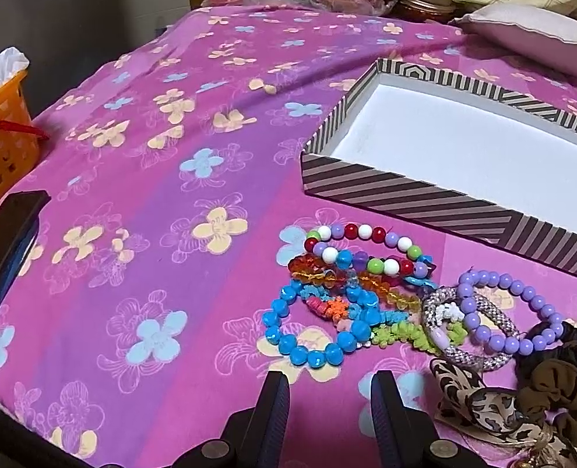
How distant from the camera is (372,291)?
0.194 meters

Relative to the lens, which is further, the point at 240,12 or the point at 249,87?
the point at 240,12

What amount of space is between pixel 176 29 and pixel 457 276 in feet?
2.397

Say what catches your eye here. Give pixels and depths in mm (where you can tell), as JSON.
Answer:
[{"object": "striped box", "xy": [477, 213], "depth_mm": 209}, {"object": "bead bracelets", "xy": [355, 295]}]

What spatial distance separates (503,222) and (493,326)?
0.225 feet

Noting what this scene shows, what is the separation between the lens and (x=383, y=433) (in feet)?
0.289

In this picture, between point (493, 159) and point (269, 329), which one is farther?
point (493, 159)

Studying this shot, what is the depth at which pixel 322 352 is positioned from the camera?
0.581 feet

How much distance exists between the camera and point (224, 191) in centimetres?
28.3

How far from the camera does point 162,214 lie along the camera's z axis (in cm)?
27.1

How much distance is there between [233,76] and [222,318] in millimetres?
368

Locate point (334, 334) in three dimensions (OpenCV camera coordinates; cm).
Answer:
(2.5, 5.5, 19.0)

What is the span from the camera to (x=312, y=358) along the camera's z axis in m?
0.175

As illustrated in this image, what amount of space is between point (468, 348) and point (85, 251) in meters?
0.280

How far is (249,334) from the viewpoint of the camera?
0.640 ft

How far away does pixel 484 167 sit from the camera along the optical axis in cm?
28.4

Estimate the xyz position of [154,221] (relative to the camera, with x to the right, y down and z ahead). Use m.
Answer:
(-0.104, -0.012, 0.267)

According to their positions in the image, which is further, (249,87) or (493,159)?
(249,87)
